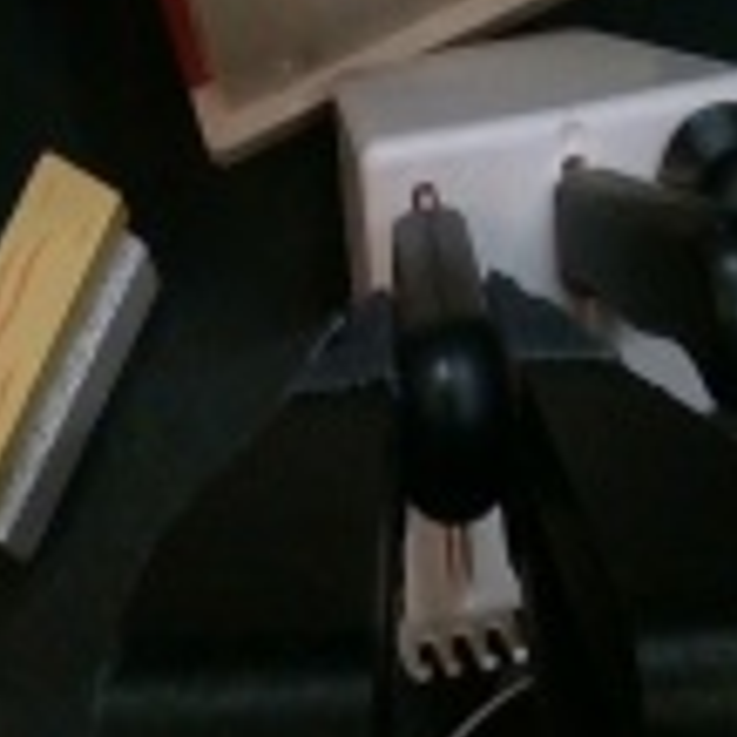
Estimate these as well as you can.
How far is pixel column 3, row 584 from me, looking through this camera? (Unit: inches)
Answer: The depth is 11.2 in.
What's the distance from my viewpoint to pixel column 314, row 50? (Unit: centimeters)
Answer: I'd estimate 30.3 cm.
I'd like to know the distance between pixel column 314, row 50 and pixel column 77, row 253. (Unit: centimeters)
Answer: I'd say 8.0 cm.
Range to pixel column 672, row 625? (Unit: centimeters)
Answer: Pixel column 672, row 625 sits about 7.8 cm away.
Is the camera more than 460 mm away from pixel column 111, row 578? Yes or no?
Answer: No.
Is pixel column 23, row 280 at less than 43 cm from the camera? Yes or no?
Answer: Yes.
